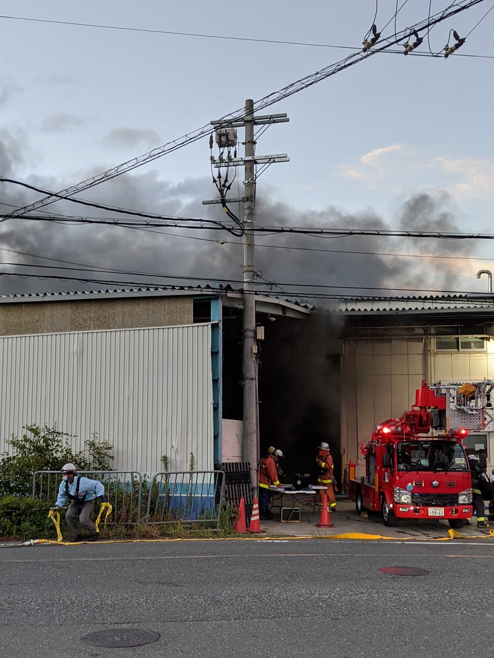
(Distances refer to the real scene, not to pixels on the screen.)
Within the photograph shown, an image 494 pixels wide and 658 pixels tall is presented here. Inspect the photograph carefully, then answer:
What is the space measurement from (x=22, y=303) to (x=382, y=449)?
402 inches

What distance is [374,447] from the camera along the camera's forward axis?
1926 centimetres

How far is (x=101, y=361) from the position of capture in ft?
63.5

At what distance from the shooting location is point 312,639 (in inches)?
259

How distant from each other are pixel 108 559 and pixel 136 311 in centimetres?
889

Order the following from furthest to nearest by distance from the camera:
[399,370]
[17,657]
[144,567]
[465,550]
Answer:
[399,370]
[465,550]
[144,567]
[17,657]

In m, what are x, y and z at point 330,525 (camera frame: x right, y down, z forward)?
(1.97, 4.62, 17.59)

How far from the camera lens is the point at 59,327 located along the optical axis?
19.9m

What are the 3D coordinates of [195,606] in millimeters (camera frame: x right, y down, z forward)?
(-549, 2982, 7931)

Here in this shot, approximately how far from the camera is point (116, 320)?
1954cm

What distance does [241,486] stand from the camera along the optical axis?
1746cm

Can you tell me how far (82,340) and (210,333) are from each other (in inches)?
135

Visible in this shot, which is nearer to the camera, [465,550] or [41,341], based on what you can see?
[465,550]

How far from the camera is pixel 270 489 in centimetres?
1883

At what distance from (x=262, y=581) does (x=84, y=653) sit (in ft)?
11.7

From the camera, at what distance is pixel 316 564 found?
10.8 metres

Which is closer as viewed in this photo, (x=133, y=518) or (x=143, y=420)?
(x=133, y=518)

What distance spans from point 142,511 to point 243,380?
3.96 m

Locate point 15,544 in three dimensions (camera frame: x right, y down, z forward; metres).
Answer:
(-4.42, 4.12, 14.06)

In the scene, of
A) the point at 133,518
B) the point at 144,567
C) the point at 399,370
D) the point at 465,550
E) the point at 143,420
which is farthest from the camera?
the point at 399,370

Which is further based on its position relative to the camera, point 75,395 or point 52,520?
point 75,395

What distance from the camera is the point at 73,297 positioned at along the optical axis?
1966cm

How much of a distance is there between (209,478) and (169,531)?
99.6 inches
